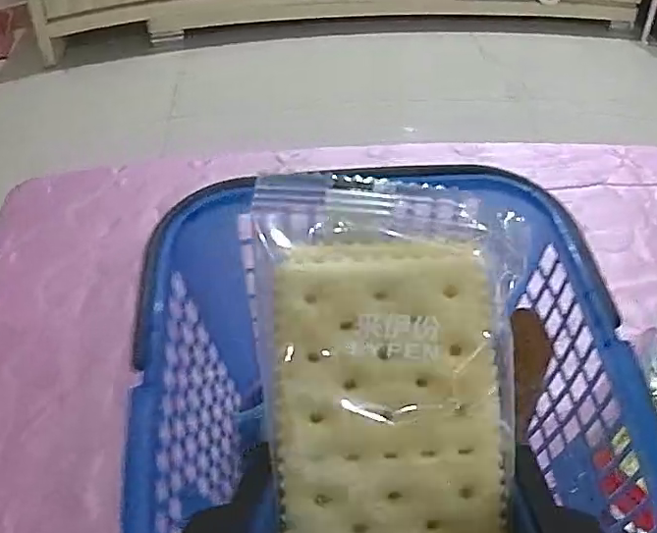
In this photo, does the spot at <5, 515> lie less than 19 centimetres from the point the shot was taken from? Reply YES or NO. NO.
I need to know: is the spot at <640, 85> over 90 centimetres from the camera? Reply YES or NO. YES.
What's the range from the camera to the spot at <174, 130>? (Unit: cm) About 113.5 centimetres.
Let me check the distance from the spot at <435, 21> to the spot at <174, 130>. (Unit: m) About 0.717 metres.
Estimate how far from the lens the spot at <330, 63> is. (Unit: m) About 1.276 metres.
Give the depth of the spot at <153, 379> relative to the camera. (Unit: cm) About 18.1 centimetres.
